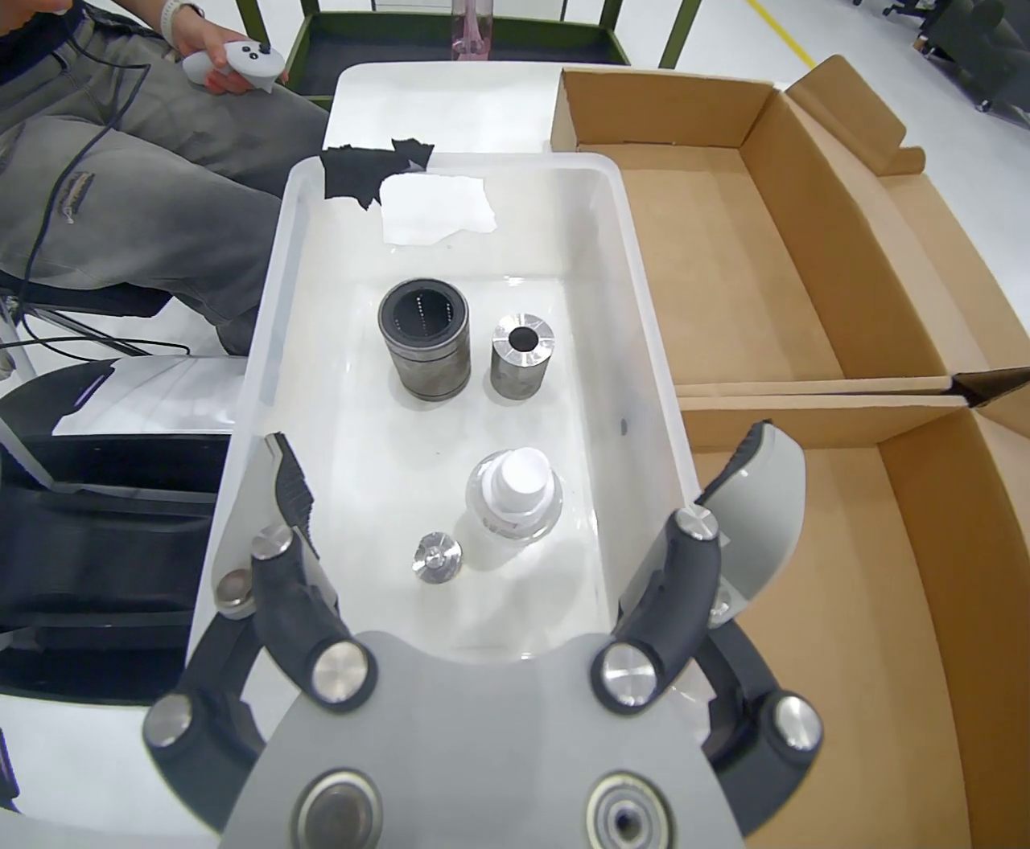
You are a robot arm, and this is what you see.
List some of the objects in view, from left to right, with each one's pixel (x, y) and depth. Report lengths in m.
- small silver metal part: [166, 722], 0.061 m
- small silver metal part: [233, 590], 0.081 m
- small silver metal part: [341, 670], 0.055 m
- white plastic bin: [386, 469], 0.256 m
- metal cylinder: [423, 323], 0.256 m
- small silver metal part: [438, 557], 0.187 m
- pink glass bottle: [472, 20], 0.637 m
- metal cylinder: [522, 344], 0.247 m
- small silver metal part: [628, 674], 0.055 m
- cardboard box: [793, 236], 0.336 m
- small silver metal part: [798, 723], 0.062 m

